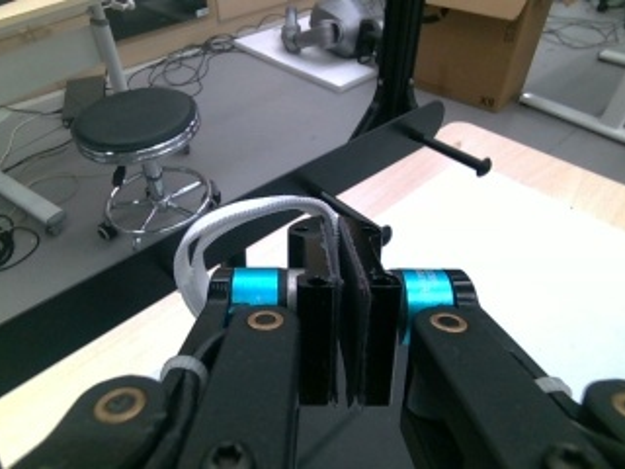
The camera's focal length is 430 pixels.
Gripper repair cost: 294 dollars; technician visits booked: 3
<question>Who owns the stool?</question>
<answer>The photo can't tell me that.</answer>
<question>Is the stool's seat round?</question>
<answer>Yes, it's round.</answer>
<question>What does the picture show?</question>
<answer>A black robot gripper with blue parts is held over a pale table, with a round stool, cables and a cardboard box on the grey floor behind.</answer>
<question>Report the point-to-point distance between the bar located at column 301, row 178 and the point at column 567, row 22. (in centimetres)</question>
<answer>336 cm</answer>
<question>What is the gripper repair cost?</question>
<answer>294 dollars</answer>
